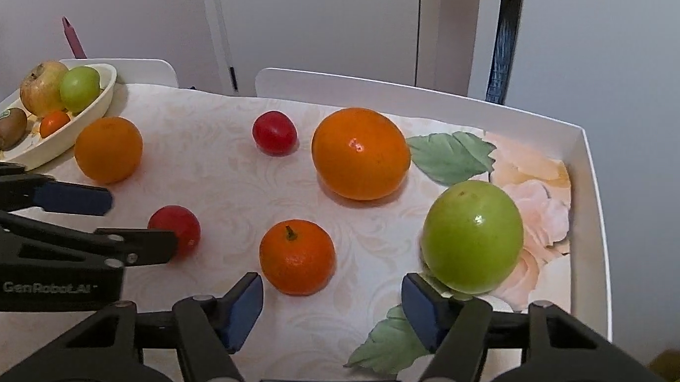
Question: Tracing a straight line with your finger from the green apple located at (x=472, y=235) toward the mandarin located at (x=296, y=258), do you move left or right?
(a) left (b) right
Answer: a

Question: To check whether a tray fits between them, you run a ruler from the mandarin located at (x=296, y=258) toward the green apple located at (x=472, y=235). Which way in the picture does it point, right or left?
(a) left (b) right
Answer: b

